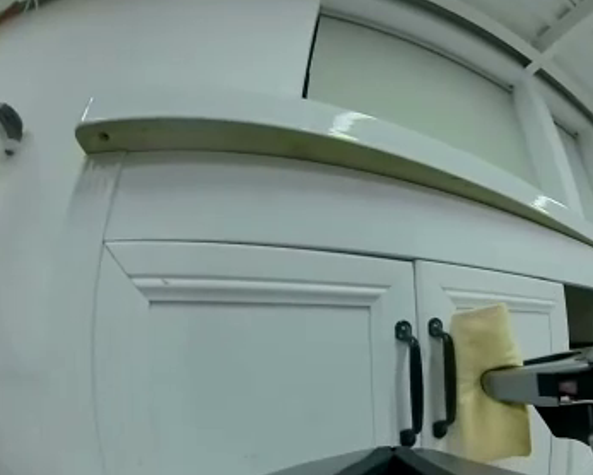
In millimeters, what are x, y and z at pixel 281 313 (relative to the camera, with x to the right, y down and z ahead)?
(-15, 63, 218)

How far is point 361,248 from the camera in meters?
0.245

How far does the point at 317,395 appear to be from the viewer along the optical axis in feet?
0.627

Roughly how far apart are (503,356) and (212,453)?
10.48 inches

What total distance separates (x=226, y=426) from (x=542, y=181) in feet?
7.056

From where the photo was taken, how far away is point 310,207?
0.255 metres

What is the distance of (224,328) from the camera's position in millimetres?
209

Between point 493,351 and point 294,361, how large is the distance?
180 millimetres

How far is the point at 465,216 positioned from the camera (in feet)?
0.914

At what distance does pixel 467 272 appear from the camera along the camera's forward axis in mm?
248

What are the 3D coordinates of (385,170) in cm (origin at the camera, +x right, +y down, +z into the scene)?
(9.1, -7.6, 27.5)

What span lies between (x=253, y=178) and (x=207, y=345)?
0.153 metres

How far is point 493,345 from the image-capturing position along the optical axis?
0.168 metres

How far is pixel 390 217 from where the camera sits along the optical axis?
262 millimetres

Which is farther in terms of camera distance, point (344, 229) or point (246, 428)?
point (344, 229)

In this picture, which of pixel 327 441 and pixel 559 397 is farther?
pixel 327 441

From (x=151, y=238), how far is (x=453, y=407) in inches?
12.38

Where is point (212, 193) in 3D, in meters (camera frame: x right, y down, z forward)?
(-0.075, -0.040, 0.251)

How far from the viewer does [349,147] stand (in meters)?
0.258

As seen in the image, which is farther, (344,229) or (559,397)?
(344,229)

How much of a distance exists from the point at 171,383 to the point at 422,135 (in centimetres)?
34.6
